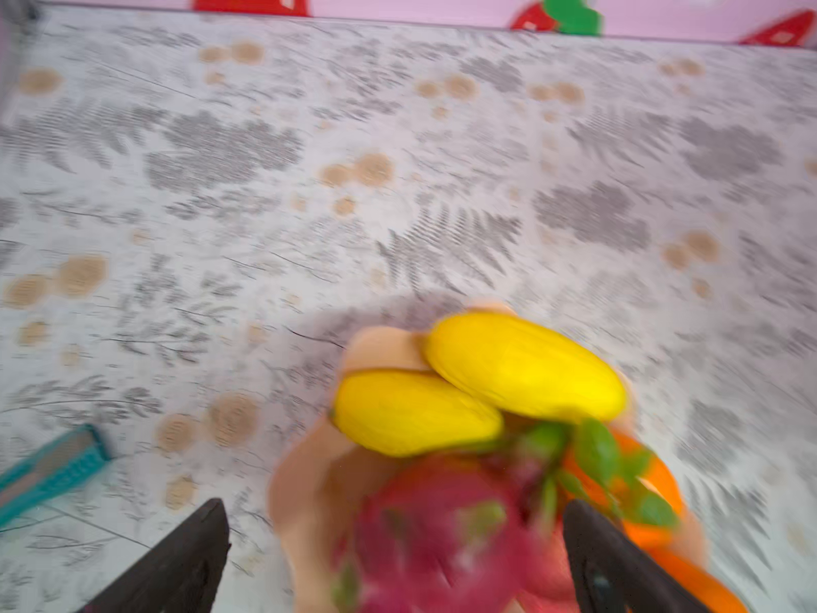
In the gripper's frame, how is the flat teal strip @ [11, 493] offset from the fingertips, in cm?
24.7 cm left, 10.4 cm down, 9.1 cm forward

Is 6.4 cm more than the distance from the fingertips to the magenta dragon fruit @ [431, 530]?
No

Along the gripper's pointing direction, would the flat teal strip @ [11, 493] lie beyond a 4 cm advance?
Yes

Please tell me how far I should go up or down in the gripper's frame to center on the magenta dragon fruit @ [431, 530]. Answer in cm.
7.0 cm down

